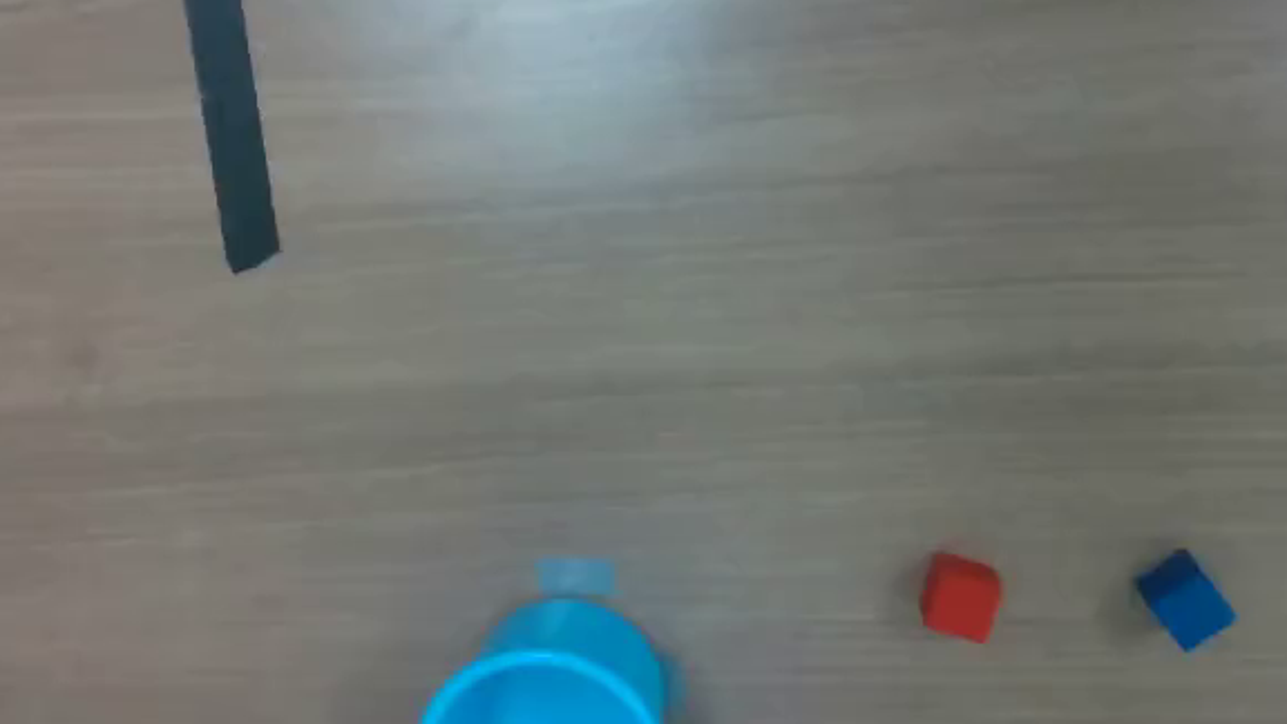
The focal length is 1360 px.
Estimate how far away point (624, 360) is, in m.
0.567
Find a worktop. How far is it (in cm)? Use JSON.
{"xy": [839, 249], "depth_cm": 54.9}
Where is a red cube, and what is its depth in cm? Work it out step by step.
Location: (959, 595)
Opposite edges: (920, 587), (998, 606)
Apparent size = sqrt((998 - 920)^2 + (606 - 587)^2) = 80 px
Actual size: about 3.2 cm
Depth = focal length * actual size / apparent size = 1360 * 3.2 / 80 = 54.4 cm
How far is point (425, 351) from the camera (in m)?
0.574
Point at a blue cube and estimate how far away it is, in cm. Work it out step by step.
Location: (1187, 599)
Opposite edges: (1158, 563), (1211, 637)
Apparent size = sqrt((1211 - 1158)^2 + (637 - 563)^2) = 91 px
Actual size: about 3.5 cm
Depth = focal length * actual size / apparent size = 1360 * 3.5 / 91 = 52.3 cm
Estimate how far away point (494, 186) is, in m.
0.556
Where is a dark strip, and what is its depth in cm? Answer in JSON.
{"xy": [224, 68], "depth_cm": 55.5}
